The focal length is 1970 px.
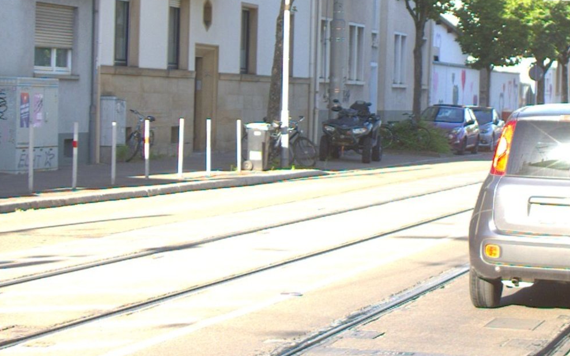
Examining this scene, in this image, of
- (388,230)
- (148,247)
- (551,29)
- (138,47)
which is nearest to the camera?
(148,247)

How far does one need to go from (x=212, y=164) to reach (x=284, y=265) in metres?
21.4

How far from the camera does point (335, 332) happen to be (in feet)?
42.7

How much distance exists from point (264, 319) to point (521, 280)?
1.77m

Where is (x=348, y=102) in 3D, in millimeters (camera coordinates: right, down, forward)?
(1631, -1913, 50854)

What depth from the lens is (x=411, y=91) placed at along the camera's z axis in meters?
67.1

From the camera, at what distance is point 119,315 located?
44.1 feet

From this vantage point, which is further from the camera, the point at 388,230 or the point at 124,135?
the point at 124,135

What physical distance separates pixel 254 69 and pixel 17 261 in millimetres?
31174

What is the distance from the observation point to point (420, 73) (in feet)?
226

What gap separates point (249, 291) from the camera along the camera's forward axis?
50.8ft

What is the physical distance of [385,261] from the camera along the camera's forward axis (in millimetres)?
18433

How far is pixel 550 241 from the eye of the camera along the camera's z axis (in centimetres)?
1355

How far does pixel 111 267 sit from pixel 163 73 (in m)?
25.1

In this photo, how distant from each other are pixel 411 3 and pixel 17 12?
33.5 meters

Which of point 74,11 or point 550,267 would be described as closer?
point 550,267

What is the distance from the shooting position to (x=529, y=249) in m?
13.6

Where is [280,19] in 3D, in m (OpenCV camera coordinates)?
(-0.11, -4.04, 50.65)

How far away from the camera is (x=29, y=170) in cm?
3366

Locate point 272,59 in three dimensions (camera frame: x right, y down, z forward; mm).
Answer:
(-324, -3010, 50276)

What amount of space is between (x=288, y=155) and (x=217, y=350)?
2840 centimetres

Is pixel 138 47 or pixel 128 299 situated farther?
pixel 138 47

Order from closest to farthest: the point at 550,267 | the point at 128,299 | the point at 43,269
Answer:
the point at 550,267 → the point at 128,299 → the point at 43,269
